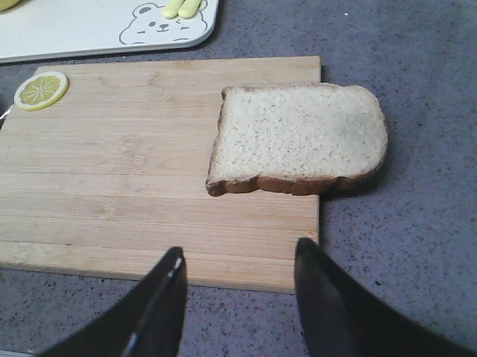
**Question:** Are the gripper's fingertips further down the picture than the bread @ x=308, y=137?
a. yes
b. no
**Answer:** a

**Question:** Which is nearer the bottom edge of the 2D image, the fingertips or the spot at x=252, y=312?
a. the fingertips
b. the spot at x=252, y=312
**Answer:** b

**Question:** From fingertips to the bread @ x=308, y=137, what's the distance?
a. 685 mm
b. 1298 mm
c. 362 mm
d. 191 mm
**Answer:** d

